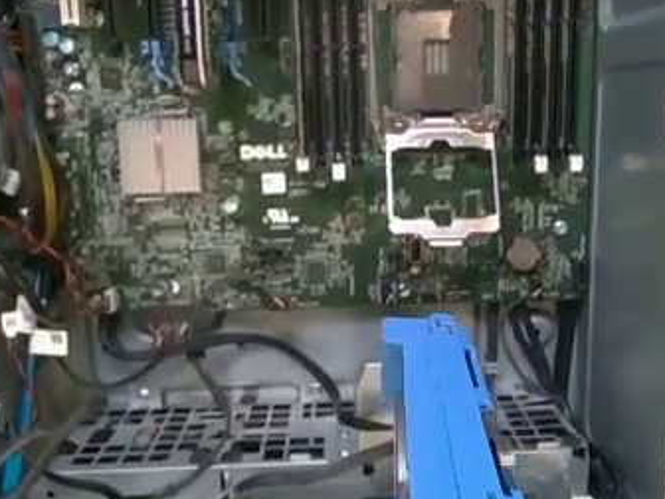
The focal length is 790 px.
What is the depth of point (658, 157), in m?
0.37
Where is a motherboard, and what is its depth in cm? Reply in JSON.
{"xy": [309, 20], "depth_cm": 43.8}
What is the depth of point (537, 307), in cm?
51.0
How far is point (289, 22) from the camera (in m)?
0.44
